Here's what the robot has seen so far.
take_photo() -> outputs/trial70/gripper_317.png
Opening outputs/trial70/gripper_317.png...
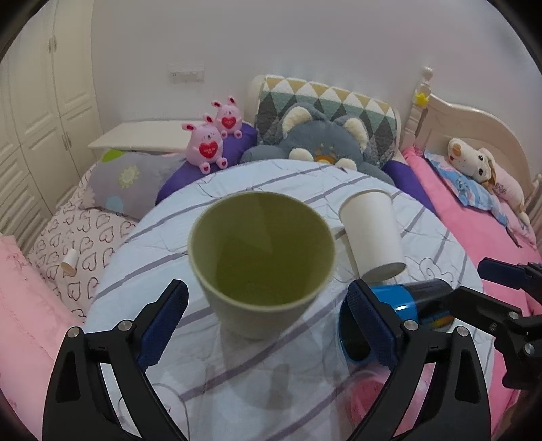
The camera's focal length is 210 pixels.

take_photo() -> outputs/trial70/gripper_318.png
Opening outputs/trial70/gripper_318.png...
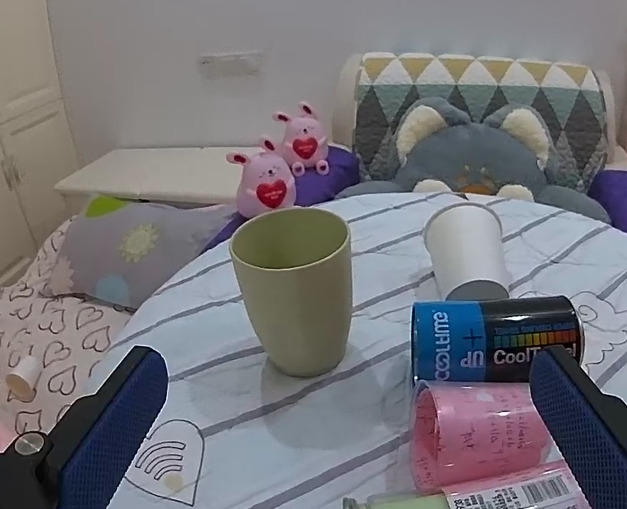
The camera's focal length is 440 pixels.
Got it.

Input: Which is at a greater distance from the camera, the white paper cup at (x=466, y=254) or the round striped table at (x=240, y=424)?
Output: The white paper cup
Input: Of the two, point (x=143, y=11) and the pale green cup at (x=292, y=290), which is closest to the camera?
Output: The pale green cup at (x=292, y=290)
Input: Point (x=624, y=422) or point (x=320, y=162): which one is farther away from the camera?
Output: Point (x=320, y=162)
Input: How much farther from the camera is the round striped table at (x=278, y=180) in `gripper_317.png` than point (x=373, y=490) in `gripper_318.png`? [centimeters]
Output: 9.3 cm
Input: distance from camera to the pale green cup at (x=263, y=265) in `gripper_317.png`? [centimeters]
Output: 16.8 cm
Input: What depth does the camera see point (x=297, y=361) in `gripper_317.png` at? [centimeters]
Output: 14.5 cm
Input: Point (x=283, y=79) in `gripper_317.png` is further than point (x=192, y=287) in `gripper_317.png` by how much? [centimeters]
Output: 63.6 cm
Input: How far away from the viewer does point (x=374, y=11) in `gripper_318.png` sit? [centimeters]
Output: 111.3 cm
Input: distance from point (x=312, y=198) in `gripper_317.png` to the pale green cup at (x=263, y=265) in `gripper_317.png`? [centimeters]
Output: 15.9 cm
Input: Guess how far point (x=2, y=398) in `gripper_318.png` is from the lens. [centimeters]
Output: 80.9 cm
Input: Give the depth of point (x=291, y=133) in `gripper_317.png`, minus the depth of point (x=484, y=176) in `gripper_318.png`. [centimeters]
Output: -11.9 cm
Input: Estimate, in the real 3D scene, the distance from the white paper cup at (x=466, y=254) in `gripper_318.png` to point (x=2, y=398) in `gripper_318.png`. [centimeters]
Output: 104.4 cm
